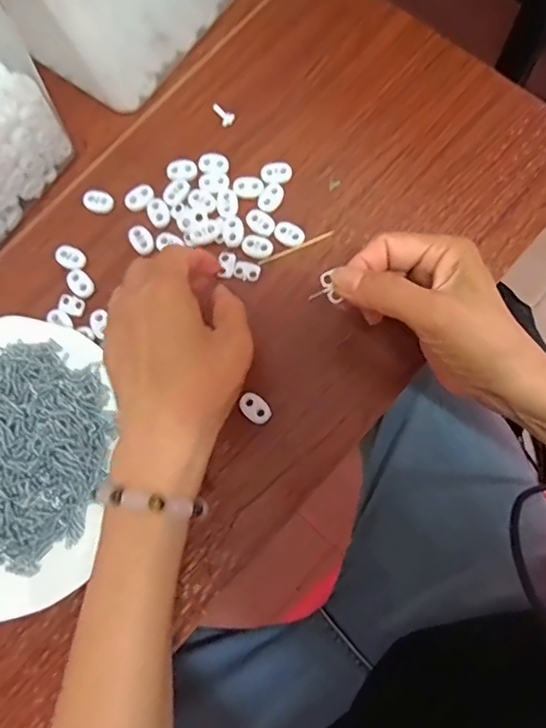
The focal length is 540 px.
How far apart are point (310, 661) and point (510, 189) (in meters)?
0.39

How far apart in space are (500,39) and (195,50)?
0.30 m

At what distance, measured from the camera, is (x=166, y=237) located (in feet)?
1.29

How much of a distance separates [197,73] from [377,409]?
11.75 inches

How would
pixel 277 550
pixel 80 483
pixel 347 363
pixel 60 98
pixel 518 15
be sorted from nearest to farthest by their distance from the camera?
pixel 80 483, pixel 347 363, pixel 60 98, pixel 518 15, pixel 277 550

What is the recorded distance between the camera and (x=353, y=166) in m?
0.40

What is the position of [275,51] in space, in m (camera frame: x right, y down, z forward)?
(0.002, -0.249, 0.430)

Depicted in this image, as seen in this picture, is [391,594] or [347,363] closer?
[347,363]

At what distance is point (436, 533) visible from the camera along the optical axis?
467 mm

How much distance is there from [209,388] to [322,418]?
0.11m

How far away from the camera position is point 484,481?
0.46 meters

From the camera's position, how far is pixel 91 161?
41.5 centimetres

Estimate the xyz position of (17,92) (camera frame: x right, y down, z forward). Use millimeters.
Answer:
(-167, -177, 353)

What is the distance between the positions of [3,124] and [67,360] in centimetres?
15.7

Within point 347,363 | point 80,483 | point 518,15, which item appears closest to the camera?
point 80,483

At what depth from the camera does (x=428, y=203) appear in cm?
39.5

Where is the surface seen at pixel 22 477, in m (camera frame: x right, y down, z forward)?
(-0.160, 0.072, 0.344)

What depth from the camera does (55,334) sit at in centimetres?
36.8

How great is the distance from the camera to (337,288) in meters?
0.30

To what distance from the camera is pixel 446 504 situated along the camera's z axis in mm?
469

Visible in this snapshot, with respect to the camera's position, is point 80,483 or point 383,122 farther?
point 383,122

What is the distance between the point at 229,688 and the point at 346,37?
0.52 m
